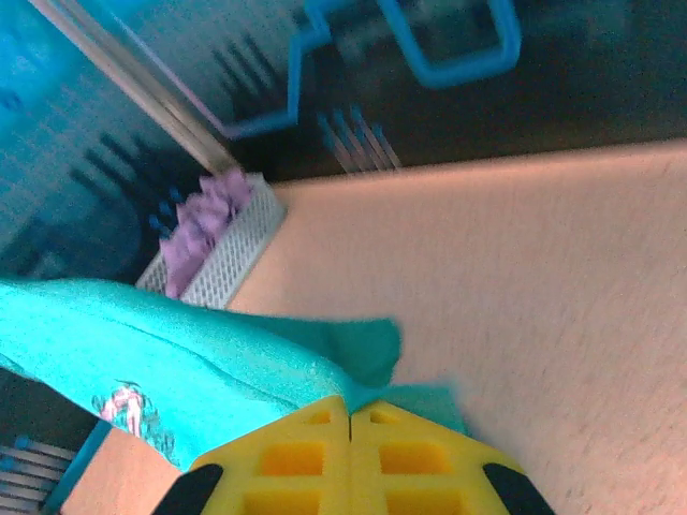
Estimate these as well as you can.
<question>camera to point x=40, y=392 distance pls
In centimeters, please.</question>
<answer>The depth is 72.8 cm.</answer>
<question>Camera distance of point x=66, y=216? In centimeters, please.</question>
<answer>Close to 74.1 cm.</answer>
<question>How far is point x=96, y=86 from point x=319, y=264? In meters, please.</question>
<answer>Looks like 0.532 m.</answer>
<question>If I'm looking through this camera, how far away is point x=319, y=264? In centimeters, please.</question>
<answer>Point x=319, y=264 sits about 68.3 cm away.</answer>
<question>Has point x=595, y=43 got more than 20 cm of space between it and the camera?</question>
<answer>yes</answer>
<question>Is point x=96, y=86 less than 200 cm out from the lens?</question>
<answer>yes</answer>
